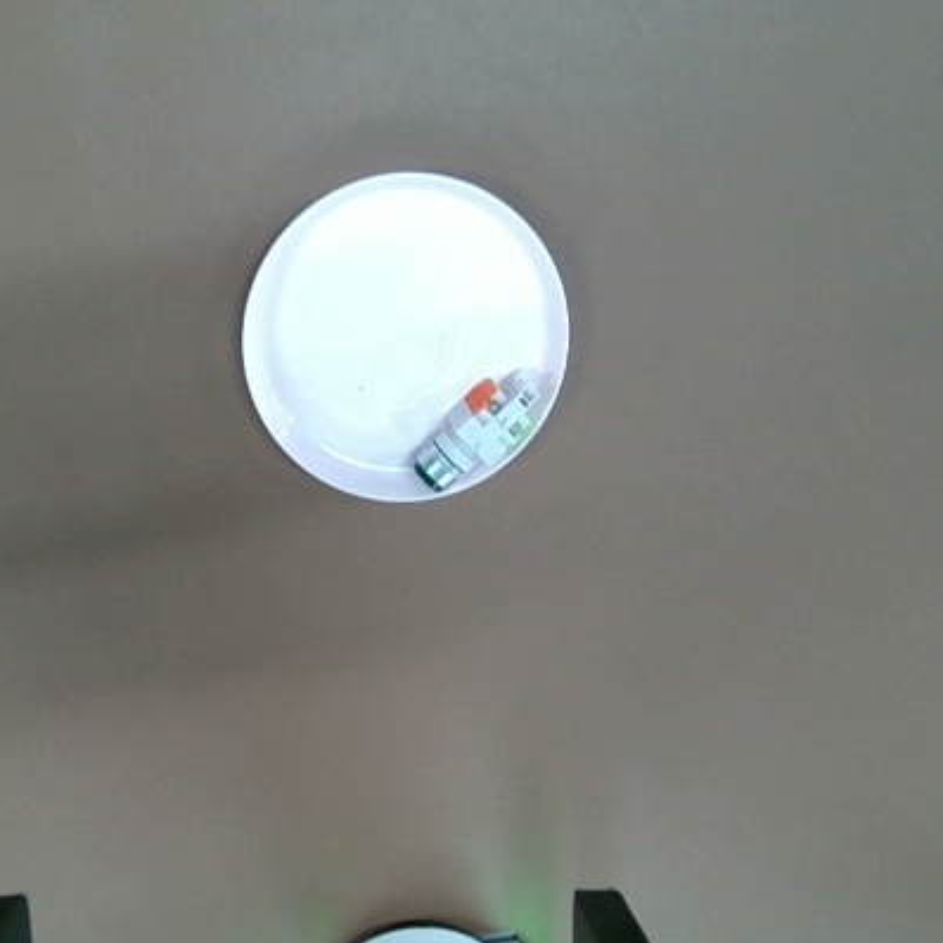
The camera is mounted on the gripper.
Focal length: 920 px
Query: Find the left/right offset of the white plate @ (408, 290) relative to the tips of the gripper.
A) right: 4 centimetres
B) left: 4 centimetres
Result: A) right: 4 centimetres
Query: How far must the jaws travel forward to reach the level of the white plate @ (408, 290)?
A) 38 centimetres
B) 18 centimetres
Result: A) 38 centimetres
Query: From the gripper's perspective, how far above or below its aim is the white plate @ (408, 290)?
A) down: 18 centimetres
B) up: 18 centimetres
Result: B) up: 18 centimetres
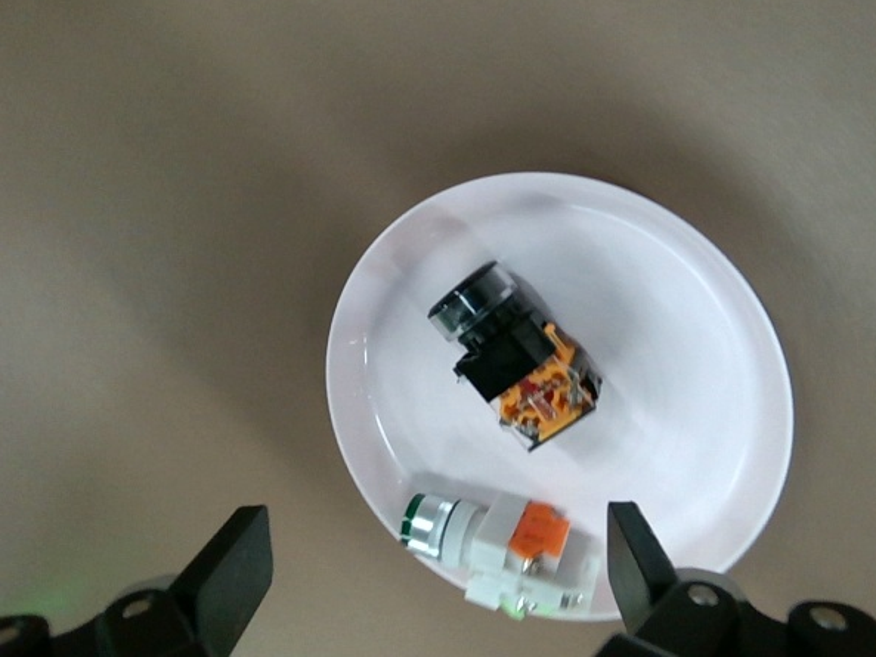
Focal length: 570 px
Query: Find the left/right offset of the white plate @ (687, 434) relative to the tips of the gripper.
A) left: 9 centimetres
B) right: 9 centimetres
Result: B) right: 9 centimetres
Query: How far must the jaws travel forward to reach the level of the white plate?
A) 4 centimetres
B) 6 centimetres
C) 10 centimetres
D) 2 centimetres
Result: B) 6 centimetres
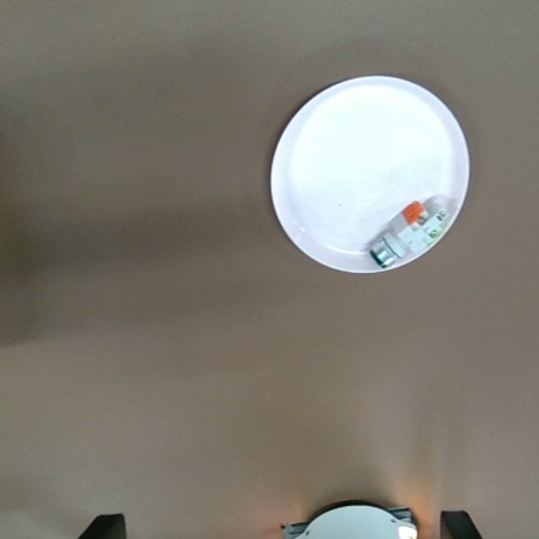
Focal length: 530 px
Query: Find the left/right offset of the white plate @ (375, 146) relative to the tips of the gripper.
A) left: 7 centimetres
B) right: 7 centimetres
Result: B) right: 7 centimetres
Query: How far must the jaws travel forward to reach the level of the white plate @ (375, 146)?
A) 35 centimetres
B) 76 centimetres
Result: A) 35 centimetres
